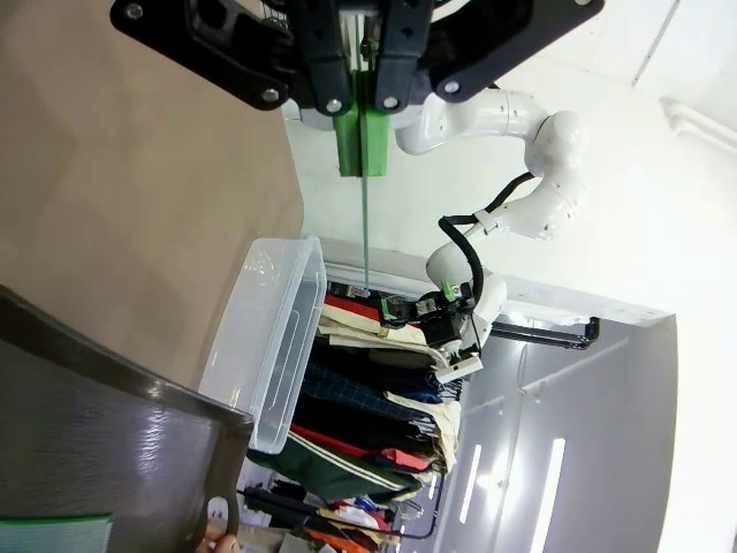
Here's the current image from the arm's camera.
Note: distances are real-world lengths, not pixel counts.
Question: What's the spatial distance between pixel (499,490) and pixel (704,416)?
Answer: 2.59 metres

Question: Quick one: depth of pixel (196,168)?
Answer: 0.43 metres

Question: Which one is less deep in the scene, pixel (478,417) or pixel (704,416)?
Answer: pixel (704,416)

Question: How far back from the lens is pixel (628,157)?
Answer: 2.20 metres

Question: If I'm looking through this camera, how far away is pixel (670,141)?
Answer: 2.29 metres

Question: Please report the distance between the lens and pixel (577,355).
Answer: 2.84 metres

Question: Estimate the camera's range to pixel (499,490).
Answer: 3.62 metres

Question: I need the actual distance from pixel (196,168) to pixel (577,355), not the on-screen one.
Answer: 3.10 metres

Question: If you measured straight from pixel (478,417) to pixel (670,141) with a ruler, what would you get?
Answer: 4.03 metres

